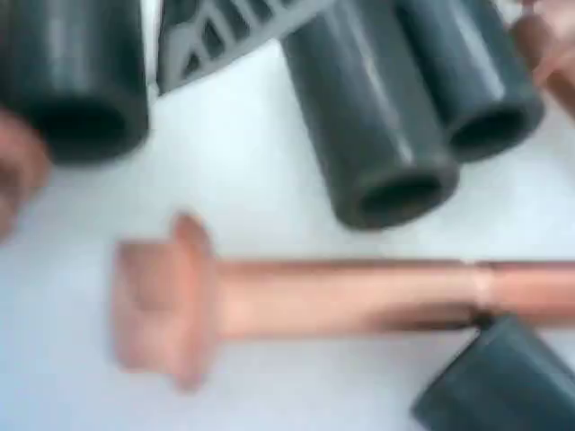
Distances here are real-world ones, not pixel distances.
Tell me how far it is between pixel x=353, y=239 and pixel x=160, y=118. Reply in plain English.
Measured point to point, pixel x=353, y=239 and pixel x=160, y=118 are 8.0 cm apart.
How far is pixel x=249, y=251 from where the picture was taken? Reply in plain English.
The range from the camera to pixel x=249, y=251 is 15.5 cm.
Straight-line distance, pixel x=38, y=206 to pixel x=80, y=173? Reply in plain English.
The 3D distance between pixel x=38, y=206 and pixel x=80, y=173 comes to 2.2 cm.
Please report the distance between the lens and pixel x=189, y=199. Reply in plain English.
Pixel x=189, y=199 is at a depth of 14.6 cm.
